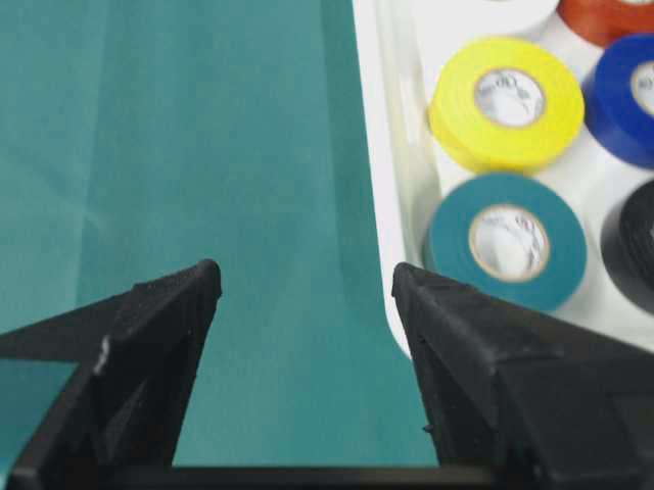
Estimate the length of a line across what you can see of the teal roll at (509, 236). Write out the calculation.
Physical size ≈ 7.1 cm
Endpoints: (438, 209), (585, 265)
Size in the image = √((585 − 438)² + (265 − 209)²) = 157 px
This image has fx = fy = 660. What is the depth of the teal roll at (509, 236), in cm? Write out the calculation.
Distance from the camera = focal length × physical size ÷ size in the image = 660 × 7.1 ÷ 157 = 29.8 cm
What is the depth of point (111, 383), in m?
0.091
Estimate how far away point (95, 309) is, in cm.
11.0
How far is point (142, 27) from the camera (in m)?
0.356
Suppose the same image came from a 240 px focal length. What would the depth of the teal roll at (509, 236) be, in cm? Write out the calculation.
Distance from the camera = focal length × physical size ÷ size in the image = 240 × 7.1 ÷ 157 = 10.9 cm
